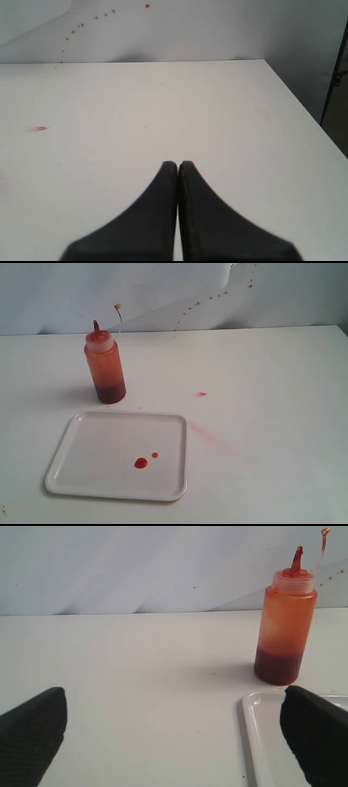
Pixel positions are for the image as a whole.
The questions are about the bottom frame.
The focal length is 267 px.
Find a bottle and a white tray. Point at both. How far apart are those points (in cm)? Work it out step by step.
Bottle: pixel (283, 627), depth ≈ 39.6 cm
White tray: pixel (255, 716), depth ≈ 38.5 cm
Gap across the image ≈ 13.7 cm
Depth gap = 39.6 - 38.5 = 1.1 cm
Straight-line distance = √(gap across the image² + depth gap²) = √(13.7² + 1.1²) = 13.7 cm
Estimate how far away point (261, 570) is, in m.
0.68
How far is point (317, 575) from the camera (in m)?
0.68
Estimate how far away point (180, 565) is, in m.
0.66
